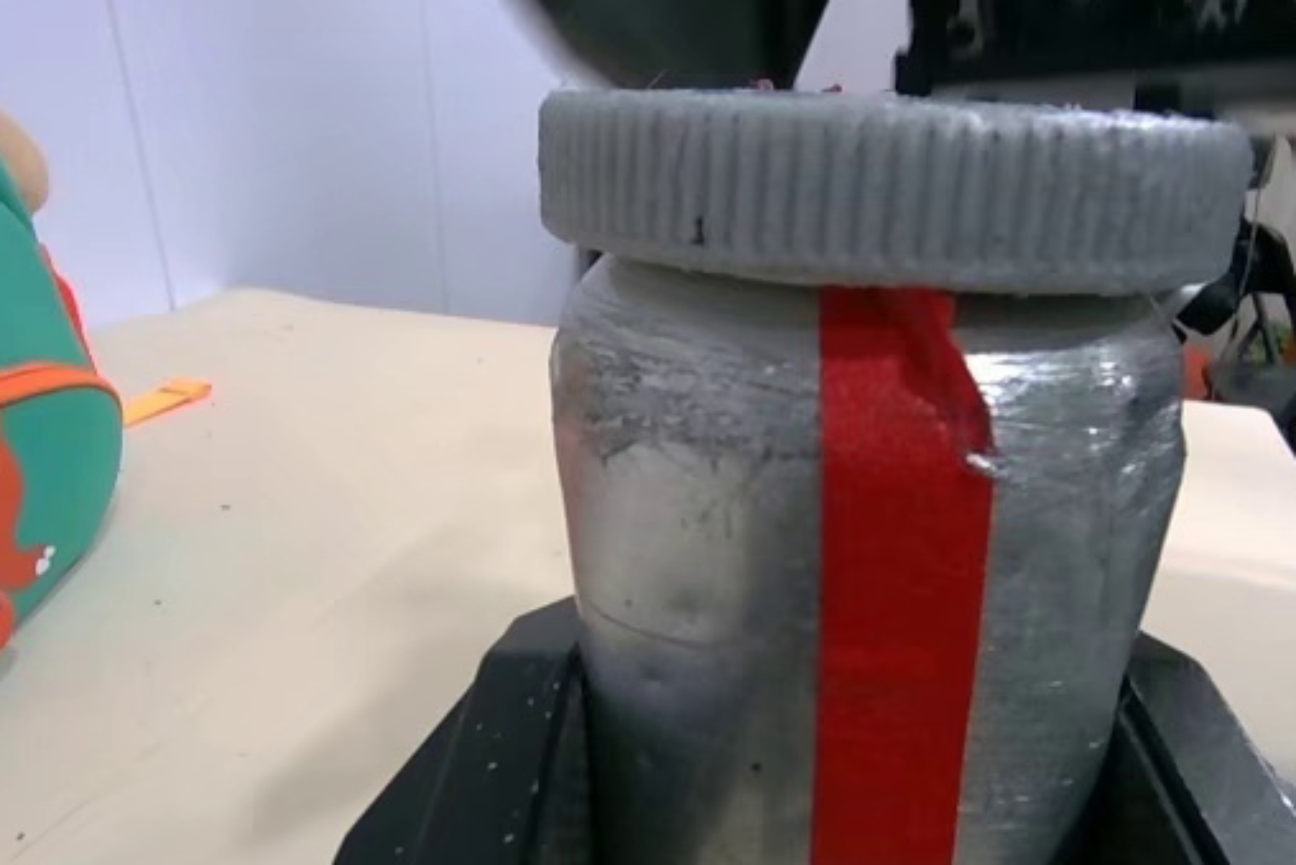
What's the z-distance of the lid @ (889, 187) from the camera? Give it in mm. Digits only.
57
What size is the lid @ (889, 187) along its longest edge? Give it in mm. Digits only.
45
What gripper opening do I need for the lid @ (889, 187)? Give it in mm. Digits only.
11
